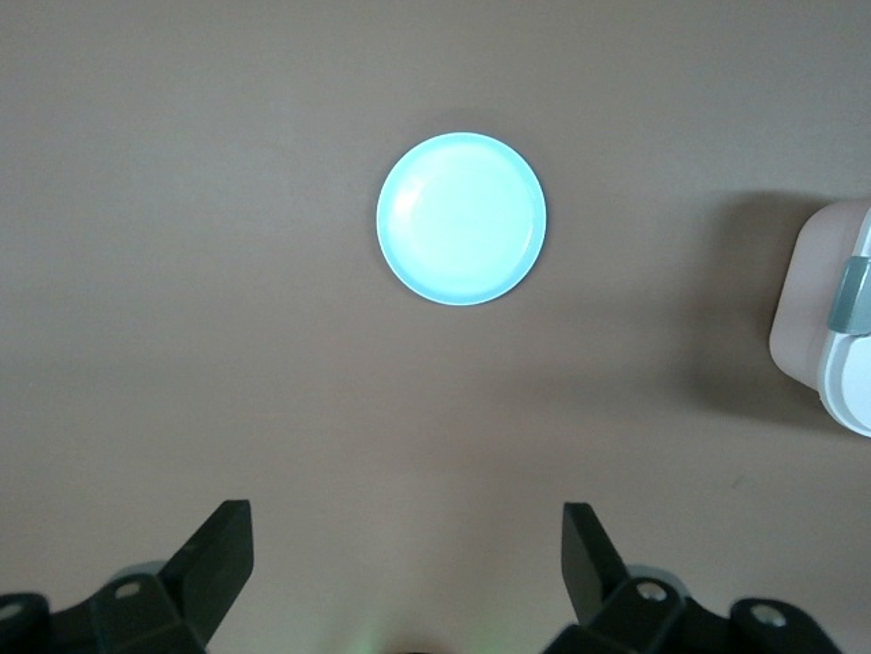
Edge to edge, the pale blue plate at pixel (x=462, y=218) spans 18.3 cm.
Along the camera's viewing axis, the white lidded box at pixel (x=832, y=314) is 45.0 cm out.
